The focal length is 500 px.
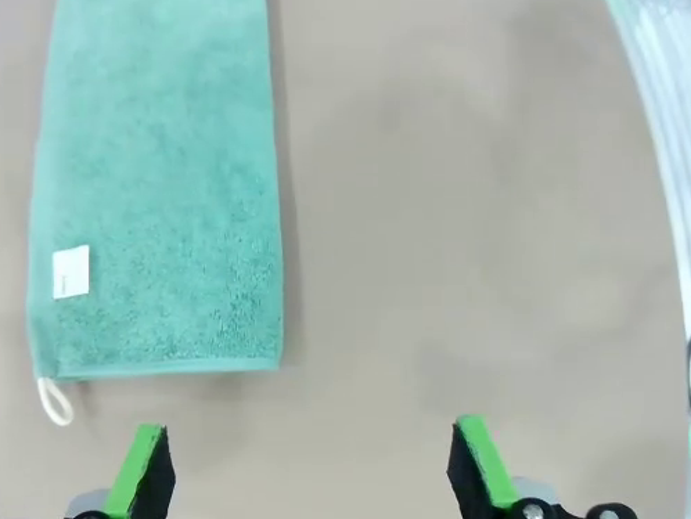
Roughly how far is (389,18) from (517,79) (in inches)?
4.36

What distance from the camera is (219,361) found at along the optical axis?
11.50 inches

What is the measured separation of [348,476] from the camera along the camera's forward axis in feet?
0.99

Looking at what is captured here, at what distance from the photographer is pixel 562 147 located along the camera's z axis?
0.36m

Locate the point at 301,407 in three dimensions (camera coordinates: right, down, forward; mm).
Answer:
(-28, 94, 308)

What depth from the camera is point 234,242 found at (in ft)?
1.02

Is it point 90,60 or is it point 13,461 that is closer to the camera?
point 13,461

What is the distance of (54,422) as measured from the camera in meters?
0.29

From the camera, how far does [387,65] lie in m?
0.36

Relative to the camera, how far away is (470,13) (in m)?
0.38

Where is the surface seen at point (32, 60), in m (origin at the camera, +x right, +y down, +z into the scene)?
(-0.248, -0.167, 0.329)

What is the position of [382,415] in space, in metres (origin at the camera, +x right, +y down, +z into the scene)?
(0.025, 0.100, 0.313)

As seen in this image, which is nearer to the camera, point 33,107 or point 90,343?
point 90,343

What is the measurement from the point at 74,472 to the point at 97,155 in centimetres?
22.0

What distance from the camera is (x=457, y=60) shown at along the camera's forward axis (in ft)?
1.20

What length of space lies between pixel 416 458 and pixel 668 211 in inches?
11.63

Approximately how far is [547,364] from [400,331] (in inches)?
4.39

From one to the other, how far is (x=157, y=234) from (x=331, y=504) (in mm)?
211

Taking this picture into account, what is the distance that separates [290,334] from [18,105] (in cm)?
27.7

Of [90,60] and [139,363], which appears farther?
[90,60]

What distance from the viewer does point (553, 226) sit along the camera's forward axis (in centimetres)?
35.2
